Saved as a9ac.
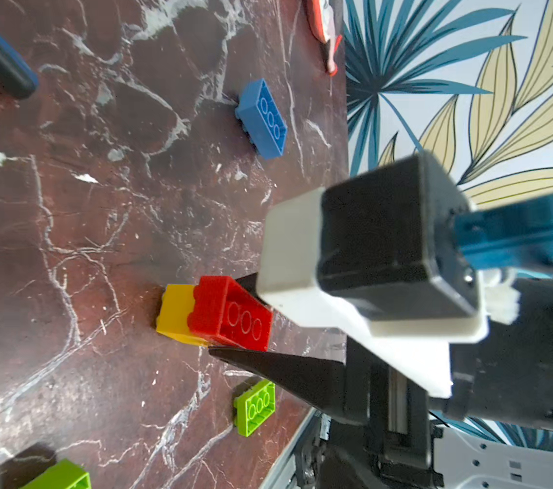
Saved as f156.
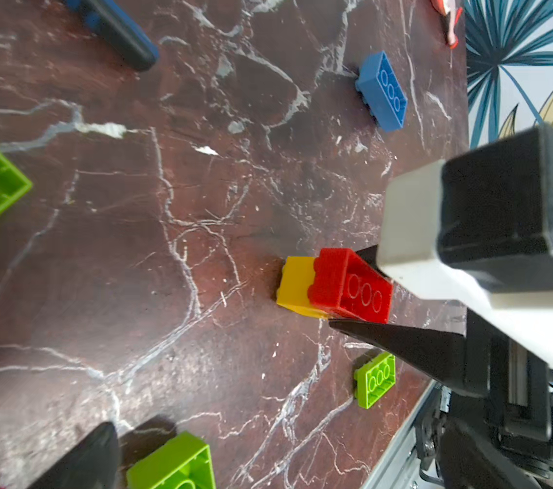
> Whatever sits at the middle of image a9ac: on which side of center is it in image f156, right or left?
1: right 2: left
1: right
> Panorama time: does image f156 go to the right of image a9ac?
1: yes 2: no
2: no
